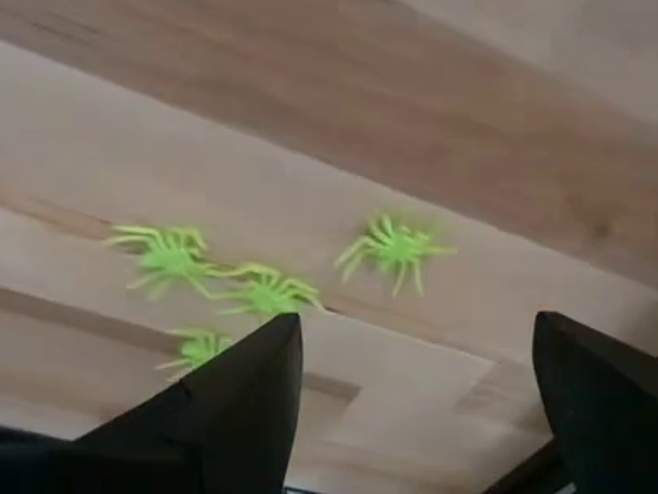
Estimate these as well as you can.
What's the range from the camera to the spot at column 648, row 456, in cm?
7

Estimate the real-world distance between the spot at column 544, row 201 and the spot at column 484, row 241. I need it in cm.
2

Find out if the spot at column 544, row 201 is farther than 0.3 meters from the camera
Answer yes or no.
No

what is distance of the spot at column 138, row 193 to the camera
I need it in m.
0.15

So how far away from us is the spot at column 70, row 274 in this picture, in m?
0.17

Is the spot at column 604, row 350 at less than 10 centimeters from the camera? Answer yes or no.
Yes

